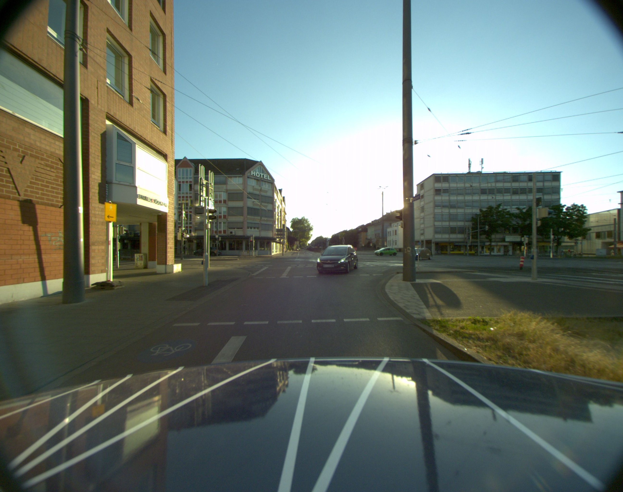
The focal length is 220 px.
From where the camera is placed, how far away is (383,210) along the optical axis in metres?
45.6

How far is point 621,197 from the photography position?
5375 cm

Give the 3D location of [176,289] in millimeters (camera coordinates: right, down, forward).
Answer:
(-5321, 1587, 8520)

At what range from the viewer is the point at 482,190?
5232cm

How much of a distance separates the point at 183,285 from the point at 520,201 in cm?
7064

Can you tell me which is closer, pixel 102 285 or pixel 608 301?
pixel 608 301

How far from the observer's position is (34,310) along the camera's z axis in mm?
5557

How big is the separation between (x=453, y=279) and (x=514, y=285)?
2126 millimetres

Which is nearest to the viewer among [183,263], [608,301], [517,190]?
[608,301]

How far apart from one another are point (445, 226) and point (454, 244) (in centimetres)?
503

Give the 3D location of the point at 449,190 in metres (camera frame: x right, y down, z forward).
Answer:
(32.95, -13.99, 52.63)

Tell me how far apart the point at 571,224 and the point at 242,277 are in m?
65.8

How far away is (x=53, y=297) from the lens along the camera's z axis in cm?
652

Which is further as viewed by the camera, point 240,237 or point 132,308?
point 240,237

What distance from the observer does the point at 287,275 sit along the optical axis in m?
13.1

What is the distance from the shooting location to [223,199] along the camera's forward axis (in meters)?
43.4

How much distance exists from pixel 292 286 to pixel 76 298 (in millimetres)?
6400

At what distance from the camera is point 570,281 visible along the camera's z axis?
9.92 meters

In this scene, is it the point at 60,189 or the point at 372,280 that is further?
the point at 372,280

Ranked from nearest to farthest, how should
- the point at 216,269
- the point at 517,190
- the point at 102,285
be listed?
the point at 102,285, the point at 216,269, the point at 517,190

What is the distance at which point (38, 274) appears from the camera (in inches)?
241

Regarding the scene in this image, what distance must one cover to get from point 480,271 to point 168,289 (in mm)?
17558

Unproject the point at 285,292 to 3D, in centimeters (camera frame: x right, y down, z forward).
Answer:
(-102, 163, 806)
